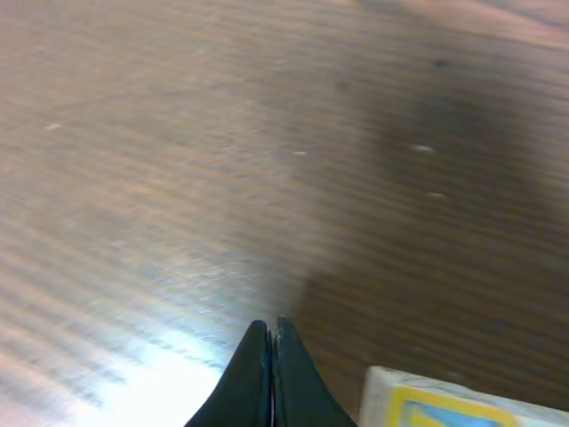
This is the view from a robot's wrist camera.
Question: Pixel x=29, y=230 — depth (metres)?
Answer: It's roughly 0.141 metres from the lens.

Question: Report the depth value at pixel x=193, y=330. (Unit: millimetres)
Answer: Somewhere near 130 millimetres.

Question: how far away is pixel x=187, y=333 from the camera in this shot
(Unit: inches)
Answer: Maybe 5.1 inches.

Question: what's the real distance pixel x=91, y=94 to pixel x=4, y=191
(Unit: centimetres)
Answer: The distance is about 5.2 centimetres.

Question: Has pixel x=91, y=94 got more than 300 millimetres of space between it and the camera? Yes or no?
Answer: No

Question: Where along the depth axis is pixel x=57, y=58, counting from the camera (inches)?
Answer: Close to 6.3 inches.

